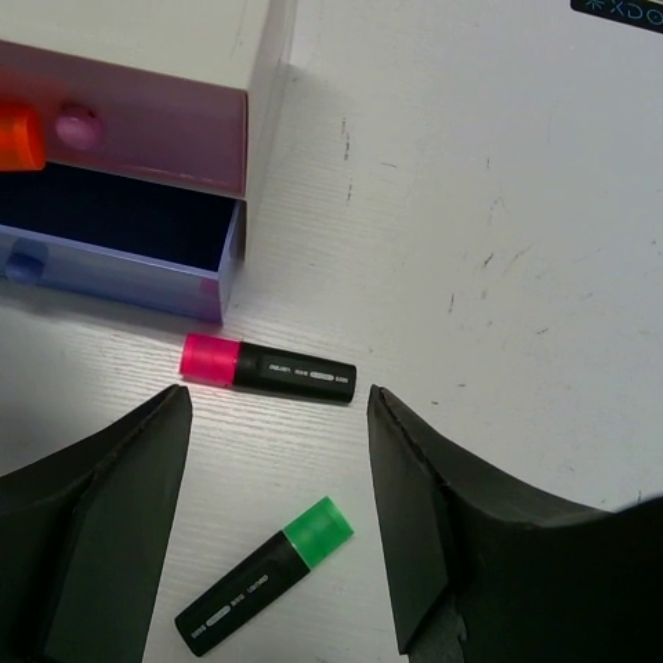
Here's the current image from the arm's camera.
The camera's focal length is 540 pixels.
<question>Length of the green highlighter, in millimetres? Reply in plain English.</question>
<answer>The object referred to as the green highlighter is roughly 104 millimeters long.</answer>
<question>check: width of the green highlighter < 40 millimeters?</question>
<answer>yes</answer>
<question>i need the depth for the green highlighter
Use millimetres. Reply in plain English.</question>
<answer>Measured from the camera, the green highlighter is 298 millimeters away.</answer>
